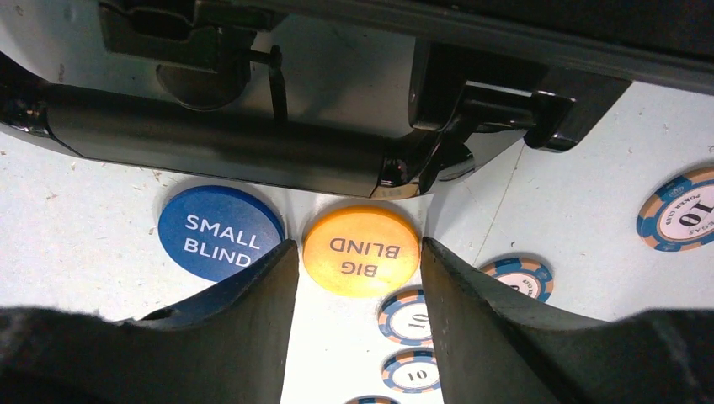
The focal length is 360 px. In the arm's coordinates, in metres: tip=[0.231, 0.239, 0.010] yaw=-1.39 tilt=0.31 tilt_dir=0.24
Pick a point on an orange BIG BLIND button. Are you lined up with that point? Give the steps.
Orange BIG BLIND button: at (360, 250)
Where the gripper would land: (358, 245)
Gap right in the picture ≈ 0.000 m
Gap up in the picture ≈ 0.001 m
Picture right, in the arm's axes = (cos(yaw), sin(yaw)) = (cos(-1.39), sin(-1.39)) = (0.180, -0.984)
Picture up, in the arm's axes = (-sin(yaw), cos(yaw)) = (0.984, 0.180)
Move = gap right × picture right + gap up × picture up = 0.000 × (0.180, -0.984) + 0.001 × (0.984, 0.180) = (0.001, 0.000) m
New position = tip + move = (0.231, 0.239) + (0.001, 0.000) = (0.232, 0.239) m
Distance to move = √(0.001² + 0.000²) = 0.001 m
Lined up (within 0.02 m)? 0.001 < 0.02, so yes
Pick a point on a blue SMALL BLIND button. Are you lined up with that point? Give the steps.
Blue SMALL BLIND button: at (219, 226)
Where the gripper would land: (358, 245)
Gap right in the picture ≈ -0.055 m
Gap up in the picture ≈ 0.012 m
Picture right, in the arm's axes = (cos(yaw), sin(yaw)) = (cos(-1.39), sin(-1.39)) = (0.180, -0.984)
Picture up, in the arm's axes = (-sin(yaw), cos(yaw)) = (0.984, 0.180)
Move = gap right × picture right + gap up × picture up = -0.055 × (0.180, -0.984) + 0.012 × (0.984, 0.180) = (0.002, 0.056) m
New position = tip + move = (0.231, 0.239) + (0.002, 0.056) = (0.233, 0.295) m
Distance to move = √(0.002² + 0.056²) = 0.056 m
Lined up (within 0.02 m)? 0.056 ≥ 0.02, so no
